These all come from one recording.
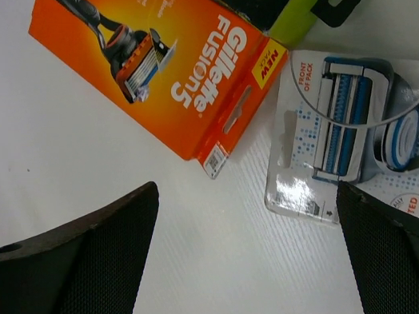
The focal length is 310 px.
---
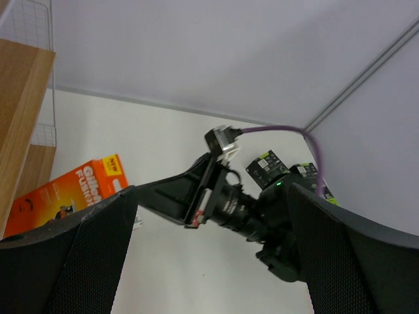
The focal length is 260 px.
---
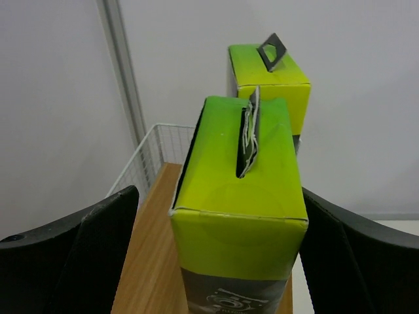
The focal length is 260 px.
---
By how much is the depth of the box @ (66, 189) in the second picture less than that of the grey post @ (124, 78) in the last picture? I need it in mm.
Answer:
213 mm
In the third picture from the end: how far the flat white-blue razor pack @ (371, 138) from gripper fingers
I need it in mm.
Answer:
80 mm
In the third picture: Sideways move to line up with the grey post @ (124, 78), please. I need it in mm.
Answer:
176 mm left
